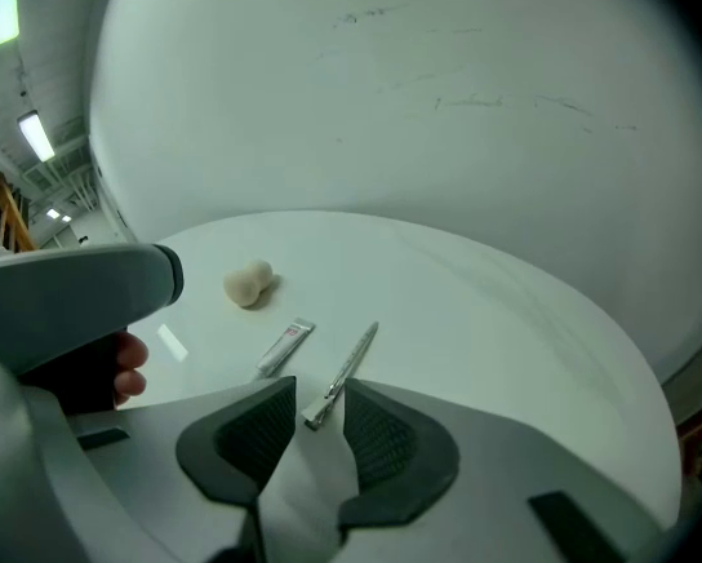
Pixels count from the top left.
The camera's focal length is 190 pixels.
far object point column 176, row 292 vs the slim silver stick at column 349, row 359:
slim silver stick at column 349, row 359
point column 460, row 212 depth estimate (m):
0.29
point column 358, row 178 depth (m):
0.33
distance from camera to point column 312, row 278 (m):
0.22
